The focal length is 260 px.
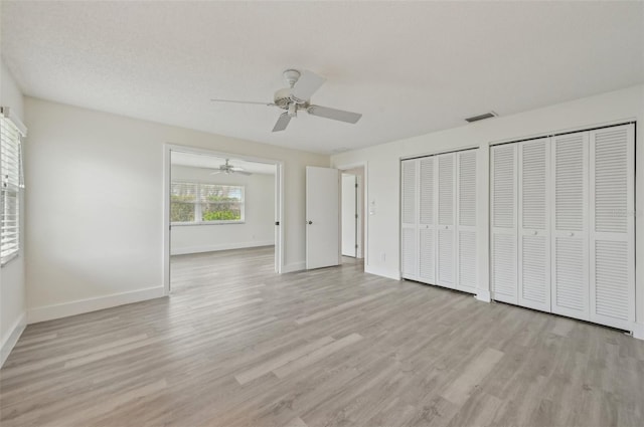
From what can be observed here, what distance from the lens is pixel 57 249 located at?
2.95m

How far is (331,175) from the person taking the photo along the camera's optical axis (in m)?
5.50

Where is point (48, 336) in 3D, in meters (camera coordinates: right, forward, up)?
(-2.60, 2.52, -1.17)

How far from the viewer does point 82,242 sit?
3.09 meters

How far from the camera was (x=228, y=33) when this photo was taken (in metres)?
1.78

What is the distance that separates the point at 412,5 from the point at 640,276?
10.6 ft

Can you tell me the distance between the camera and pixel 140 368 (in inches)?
79.7

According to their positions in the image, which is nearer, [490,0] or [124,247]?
[490,0]

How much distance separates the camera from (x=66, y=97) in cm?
279

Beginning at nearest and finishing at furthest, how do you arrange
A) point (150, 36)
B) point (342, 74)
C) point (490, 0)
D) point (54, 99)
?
point (490, 0), point (150, 36), point (342, 74), point (54, 99)

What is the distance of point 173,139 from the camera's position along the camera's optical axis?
12.2 feet

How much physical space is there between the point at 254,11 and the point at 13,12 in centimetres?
144

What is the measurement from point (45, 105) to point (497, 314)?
554cm

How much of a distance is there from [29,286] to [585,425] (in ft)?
15.7

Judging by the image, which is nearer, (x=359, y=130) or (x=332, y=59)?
(x=332, y=59)

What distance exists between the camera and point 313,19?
5.38 feet

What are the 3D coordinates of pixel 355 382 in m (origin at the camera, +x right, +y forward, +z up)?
(0.24, 1.87, -1.19)

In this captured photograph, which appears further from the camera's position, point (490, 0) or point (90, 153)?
point (90, 153)

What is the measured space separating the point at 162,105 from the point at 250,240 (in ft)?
18.7

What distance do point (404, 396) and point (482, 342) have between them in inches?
46.1

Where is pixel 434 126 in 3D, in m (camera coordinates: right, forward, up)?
(1.57, 3.71, 1.23)

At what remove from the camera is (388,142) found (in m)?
4.61

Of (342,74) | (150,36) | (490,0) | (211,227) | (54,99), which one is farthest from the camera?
(211,227)
